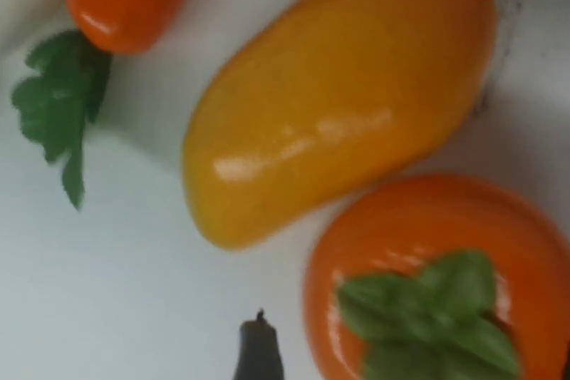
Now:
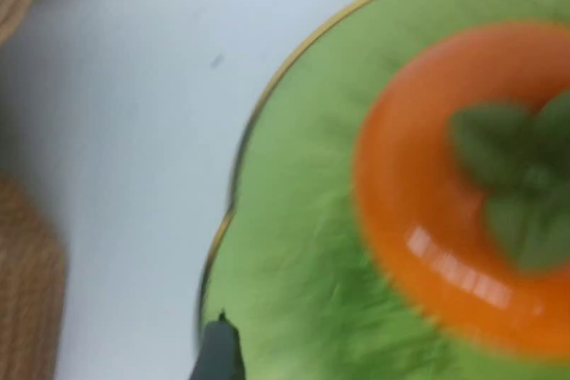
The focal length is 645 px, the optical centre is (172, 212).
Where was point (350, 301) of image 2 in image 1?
out of view
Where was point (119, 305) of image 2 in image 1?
out of view
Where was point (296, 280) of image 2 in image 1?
out of view
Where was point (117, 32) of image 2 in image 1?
out of view
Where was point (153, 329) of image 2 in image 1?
out of view
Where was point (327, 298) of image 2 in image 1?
out of view
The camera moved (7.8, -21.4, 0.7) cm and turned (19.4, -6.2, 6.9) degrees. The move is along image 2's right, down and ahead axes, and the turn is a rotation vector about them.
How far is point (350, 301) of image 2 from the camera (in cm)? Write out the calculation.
In image 1: out of view, so can't triangulate
Estimated depth ≈ 23.7 cm
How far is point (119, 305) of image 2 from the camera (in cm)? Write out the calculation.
In image 1: out of view, so can't triangulate
Estimated depth ≈ 30.6 cm
